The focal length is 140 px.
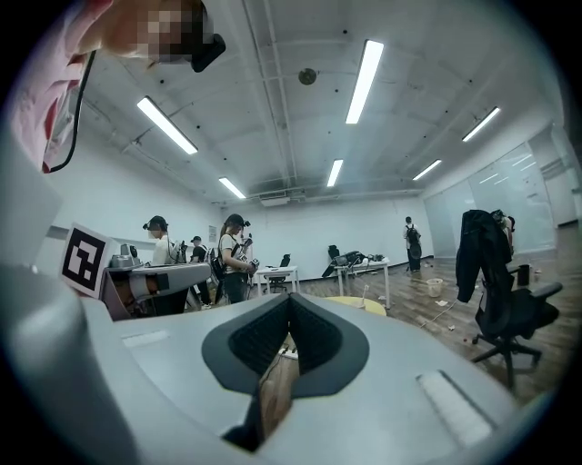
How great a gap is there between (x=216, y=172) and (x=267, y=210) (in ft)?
7.404

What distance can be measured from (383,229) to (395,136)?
117.76 inches

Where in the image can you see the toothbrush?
[366,293]

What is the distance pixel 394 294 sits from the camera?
212.1 centimetres

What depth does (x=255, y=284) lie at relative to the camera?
4.456 m

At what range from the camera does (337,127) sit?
2568mm

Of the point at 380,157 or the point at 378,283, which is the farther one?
the point at 380,157

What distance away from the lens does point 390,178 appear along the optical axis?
3.946 meters

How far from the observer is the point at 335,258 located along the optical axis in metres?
2.284

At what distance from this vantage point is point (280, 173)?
3.880 meters

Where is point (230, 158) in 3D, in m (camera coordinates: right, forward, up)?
(-1.475, 2.918, 1.716)

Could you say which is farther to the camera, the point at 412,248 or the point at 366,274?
the point at 366,274

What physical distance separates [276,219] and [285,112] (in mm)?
3457

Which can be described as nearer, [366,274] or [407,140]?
[407,140]

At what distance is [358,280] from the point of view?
3.668m

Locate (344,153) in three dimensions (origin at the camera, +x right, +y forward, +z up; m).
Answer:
(1.474, 3.469, 2.156)

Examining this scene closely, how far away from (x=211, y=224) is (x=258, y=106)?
395.1 cm

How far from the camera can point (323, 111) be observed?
2153 millimetres
